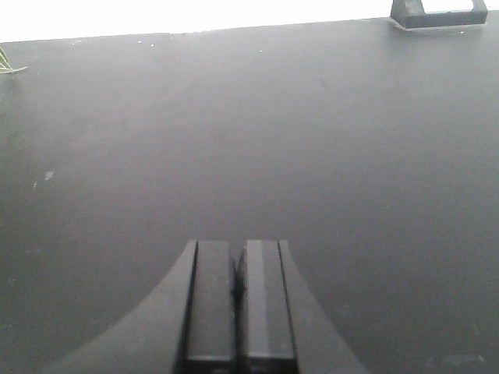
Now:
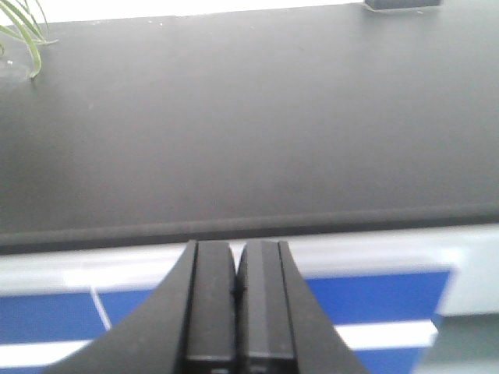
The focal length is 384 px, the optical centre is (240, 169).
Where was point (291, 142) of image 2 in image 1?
[334, 257]
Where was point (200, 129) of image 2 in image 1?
[198, 226]
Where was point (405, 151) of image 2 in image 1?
out of view
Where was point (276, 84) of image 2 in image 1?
[299, 142]
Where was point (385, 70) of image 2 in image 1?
[443, 122]
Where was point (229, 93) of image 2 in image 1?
[237, 157]
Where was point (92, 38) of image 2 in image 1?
[68, 64]
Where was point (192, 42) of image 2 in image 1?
[189, 72]
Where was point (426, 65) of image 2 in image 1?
[495, 115]
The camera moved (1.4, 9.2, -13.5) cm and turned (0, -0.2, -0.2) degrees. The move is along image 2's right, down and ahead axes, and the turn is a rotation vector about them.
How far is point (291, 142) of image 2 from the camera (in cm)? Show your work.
In image 1: (334, 257)
Lens distortion: small
Corrected for the turn = (334, 257) rotated by (0, 0.2, 0.2) degrees = (335, 257)
Parallax in y = 257 - 142 = 115 px
Pixels from centre = 257 - 169 = 88 px
Depth = (focal length * move down - pixels from centre * move ahead) / parallax = (384 * 9.2 - 88 * (-13.5)) / 115 = (3532.8 - (-1188)) / 115 = 4720.8 / 115 = 41.1 cm
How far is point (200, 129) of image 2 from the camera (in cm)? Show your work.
In image 1: (198, 226)
Lens distortion: small
Corrected for the turn = (198, 226) rotated by (0, 0.2, 0.2) degrees = (199, 226)
Parallax in y = 226 - 129 = 97 px
Pixels from centre = 226 - 169 = 57 px
Depth = (focal length * move down - pixels from centre * move ahead) / parallax = (384 * 9.2 - 57 * (-13.5)) / 97 = (3532.8 - (-769.5)) / 97 = 4302.3 / 97 = 44.4 cm
